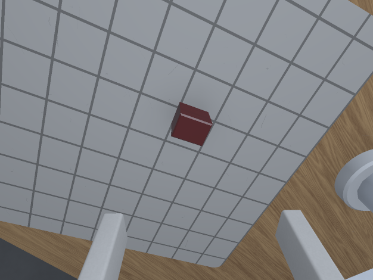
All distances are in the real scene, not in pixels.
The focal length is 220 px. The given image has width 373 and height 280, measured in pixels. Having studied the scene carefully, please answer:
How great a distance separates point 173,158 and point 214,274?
0.823 ft

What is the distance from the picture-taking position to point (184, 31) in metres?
0.205

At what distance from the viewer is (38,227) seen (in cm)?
31.4

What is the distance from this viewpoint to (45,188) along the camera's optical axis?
0.923 feet

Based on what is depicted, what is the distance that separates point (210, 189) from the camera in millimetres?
295

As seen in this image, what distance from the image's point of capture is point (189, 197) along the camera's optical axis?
0.986 ft

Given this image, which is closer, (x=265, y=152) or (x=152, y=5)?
(x=152, y=5)

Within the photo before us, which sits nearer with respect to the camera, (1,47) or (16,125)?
(1,47)

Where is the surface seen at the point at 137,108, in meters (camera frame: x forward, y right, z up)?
(0.238, -0.053, 0.033)

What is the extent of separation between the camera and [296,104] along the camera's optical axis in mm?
244

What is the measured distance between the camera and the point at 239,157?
273mm

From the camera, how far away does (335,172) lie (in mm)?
291

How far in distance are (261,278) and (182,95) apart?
36.8 centimetres

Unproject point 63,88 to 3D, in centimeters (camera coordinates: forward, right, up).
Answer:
(22.4, -12.4, 5.2)

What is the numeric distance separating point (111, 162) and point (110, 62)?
116 millimetres

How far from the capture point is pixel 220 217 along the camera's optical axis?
32.0 centimetres

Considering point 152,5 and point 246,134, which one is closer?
point 152,5

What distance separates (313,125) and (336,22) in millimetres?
105

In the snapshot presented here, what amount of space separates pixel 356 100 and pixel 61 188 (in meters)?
0.364

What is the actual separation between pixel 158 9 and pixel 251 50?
9.4 centimetres

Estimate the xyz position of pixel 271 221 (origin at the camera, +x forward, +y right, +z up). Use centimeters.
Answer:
(33.1, 12.6, -12.2)
